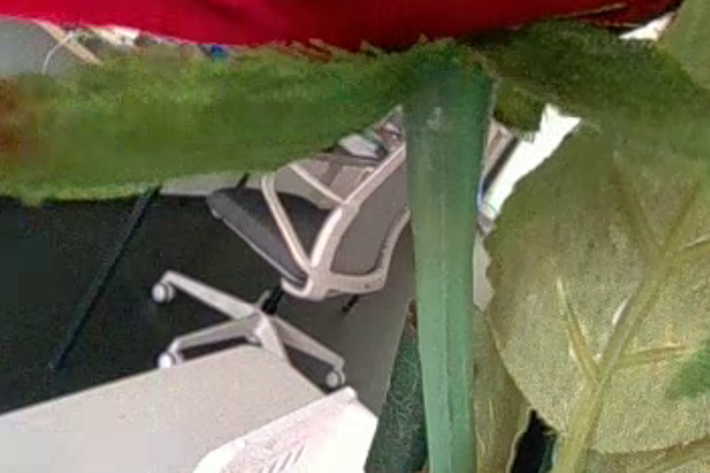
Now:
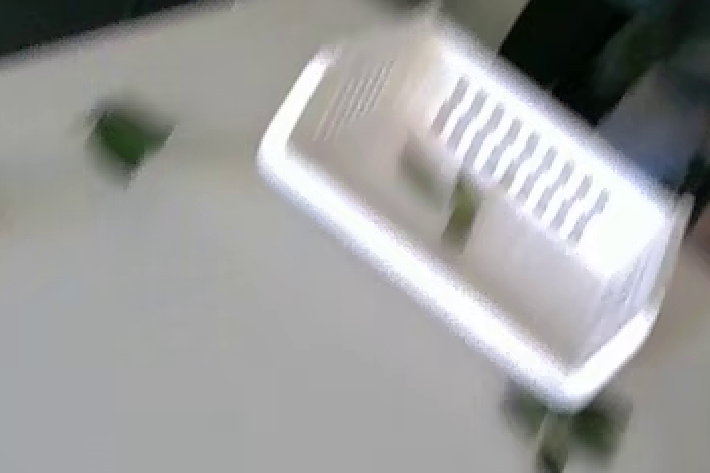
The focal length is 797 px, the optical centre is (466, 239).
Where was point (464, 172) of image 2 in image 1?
out of view
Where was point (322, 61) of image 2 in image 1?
[221, 455]
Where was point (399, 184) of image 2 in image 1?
out of view
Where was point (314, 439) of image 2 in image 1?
out of view
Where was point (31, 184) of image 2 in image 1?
out of view
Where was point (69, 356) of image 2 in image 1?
out of view
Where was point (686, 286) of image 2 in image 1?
out of view
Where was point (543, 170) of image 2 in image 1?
out of view
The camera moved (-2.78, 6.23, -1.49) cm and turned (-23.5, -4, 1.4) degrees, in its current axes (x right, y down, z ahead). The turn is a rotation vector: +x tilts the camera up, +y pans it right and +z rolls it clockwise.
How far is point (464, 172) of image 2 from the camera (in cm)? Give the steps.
Match in image 1: out of view, so can't triangulate
Estimated depth ≈ 89.7 cm
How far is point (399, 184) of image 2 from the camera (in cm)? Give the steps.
Match in image 1: out of view, so can't triangulate
Estimated depth ≈ 81.8 cm
